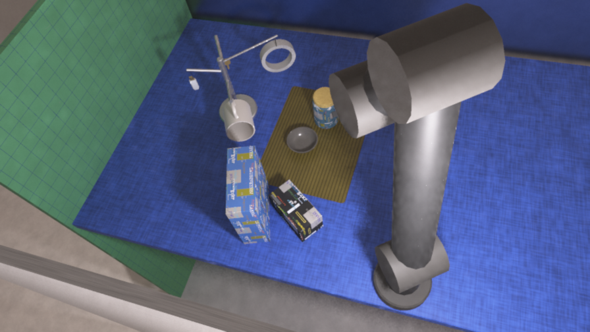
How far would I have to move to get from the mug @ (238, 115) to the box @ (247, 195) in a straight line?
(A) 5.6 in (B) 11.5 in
B
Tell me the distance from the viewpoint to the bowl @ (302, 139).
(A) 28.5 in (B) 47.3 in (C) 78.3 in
B
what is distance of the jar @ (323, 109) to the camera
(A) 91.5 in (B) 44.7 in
B
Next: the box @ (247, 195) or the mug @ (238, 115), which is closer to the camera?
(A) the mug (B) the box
B
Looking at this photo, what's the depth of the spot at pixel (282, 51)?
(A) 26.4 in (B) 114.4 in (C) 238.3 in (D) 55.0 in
D
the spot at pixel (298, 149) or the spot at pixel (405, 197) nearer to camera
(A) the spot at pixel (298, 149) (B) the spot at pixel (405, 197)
B
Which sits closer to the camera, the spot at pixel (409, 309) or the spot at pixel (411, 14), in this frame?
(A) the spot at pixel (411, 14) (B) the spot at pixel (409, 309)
B
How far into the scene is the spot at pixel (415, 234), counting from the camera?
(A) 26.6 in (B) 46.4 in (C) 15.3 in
A
